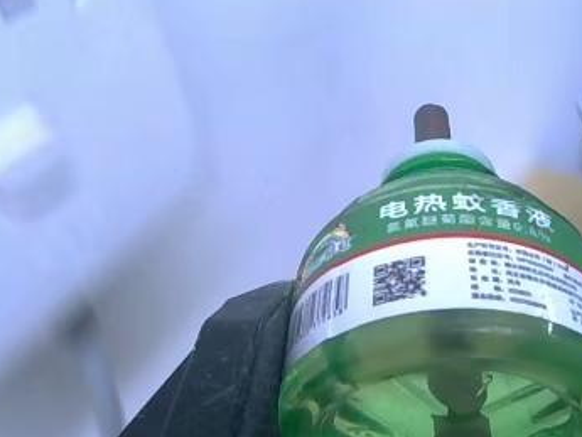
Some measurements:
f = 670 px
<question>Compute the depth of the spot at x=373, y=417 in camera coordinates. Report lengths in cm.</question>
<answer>The depth is 7.4 centimeters.</answer>
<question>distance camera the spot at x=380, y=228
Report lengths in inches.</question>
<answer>I'd estimate 3.0 inches.</answer>
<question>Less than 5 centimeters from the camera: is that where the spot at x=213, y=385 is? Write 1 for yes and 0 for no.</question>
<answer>0</answer>
